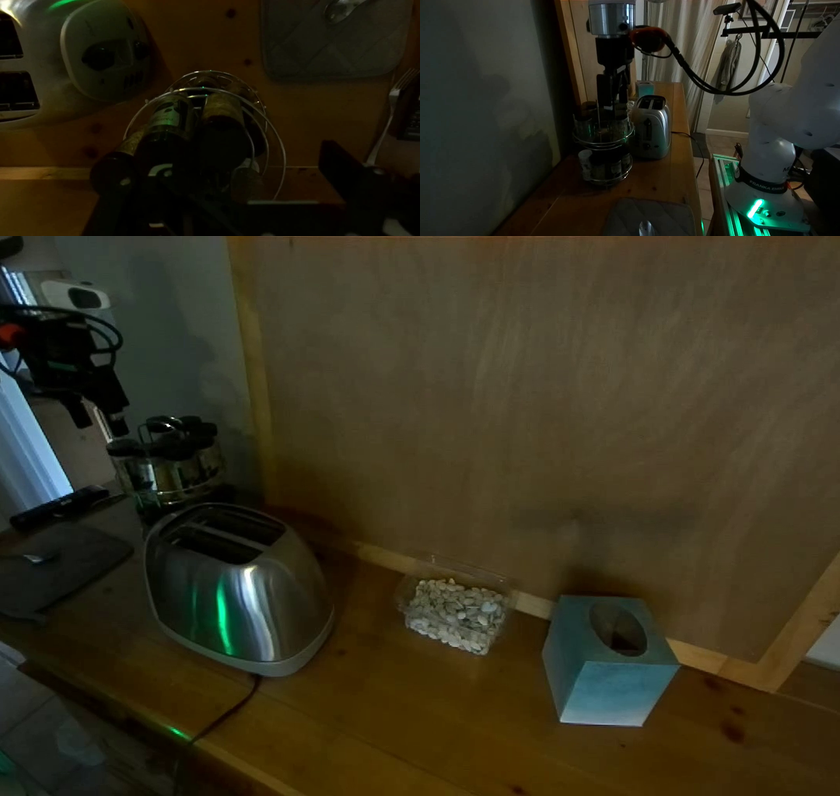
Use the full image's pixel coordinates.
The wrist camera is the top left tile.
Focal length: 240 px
Let me know the depth of the jars at (167,119). Tell me briefly.
Approximately 6.8 in.

Need the closer of pixel (241,60) and pixel (107,21) to the camera. Tell me briefly.
The closer one is pixel (107,21).

Is it the case that pixel (100,217) lies farther from the camera than pixel (12,165)?
nope

Length of the straight line joining the jars at (167,119) and pixel (12,165)? Tell me briefly.
Looks like 19.4 in.

Straight-line distance, pixel (338,130) to pixel (241,60)? Tell me briefly.
8.3 in

camera to pixel (338,130) distance pls
Tell me briefly.
16.5 in, roughly.

